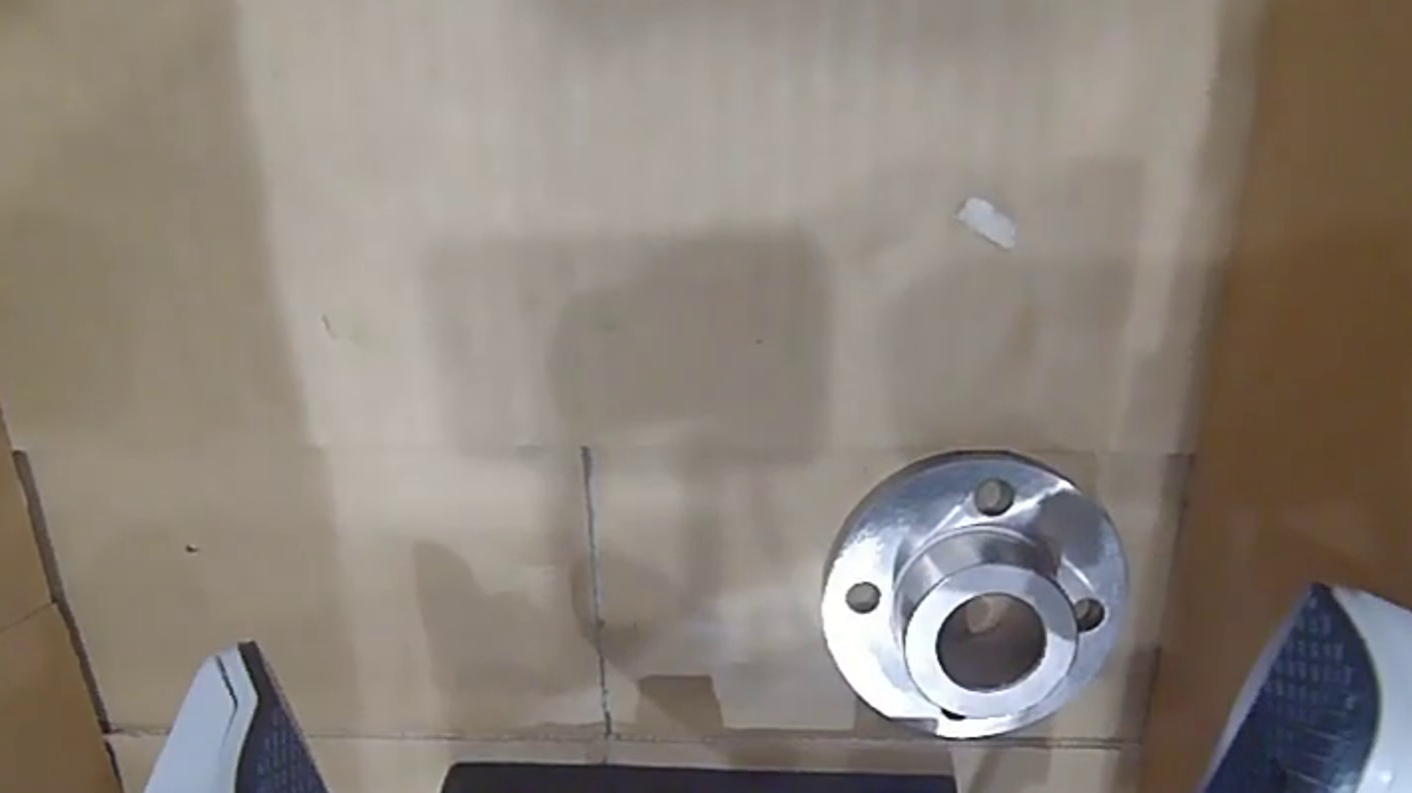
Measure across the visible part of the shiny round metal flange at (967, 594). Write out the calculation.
Actual span ≈ 5.6 cm
Edge pixels: (824, 594), (1125, 594)
Apparent span = 1125 - 824 = 301 px
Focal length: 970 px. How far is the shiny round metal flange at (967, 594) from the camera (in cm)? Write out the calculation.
Distance from the camera = focal length · actual span / apparent span = 970 · 5.6 / 301 = 18.0 cm
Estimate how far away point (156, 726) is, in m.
0.202
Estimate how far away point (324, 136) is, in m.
0.157
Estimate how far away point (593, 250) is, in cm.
16.5
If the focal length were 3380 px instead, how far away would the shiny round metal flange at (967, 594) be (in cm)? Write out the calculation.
Distance from the camera = focal length · actual span / apparent span = 3380 · 5.6 / 301 = 62.9 cm
